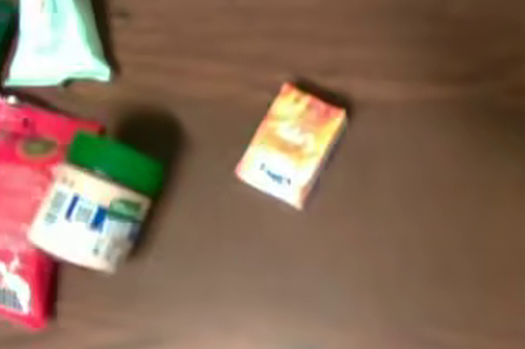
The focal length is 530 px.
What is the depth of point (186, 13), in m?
0.43
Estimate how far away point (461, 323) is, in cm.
36.3
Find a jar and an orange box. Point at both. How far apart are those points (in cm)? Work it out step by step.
Jar: pixel (94, 203), depth ≈ 34.1 cm
Orange box: pixel (292, 143), depth ≈ 36.8 cm
Offset across the image ≈ 13.3 cm
Depth offset = 36.8 - 34.1 = 2.7 cm
Total distance = √(offset across the image² + depth offset²) = √(13.3² + 2.7²) = 13.6 cm
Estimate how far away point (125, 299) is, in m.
0.40
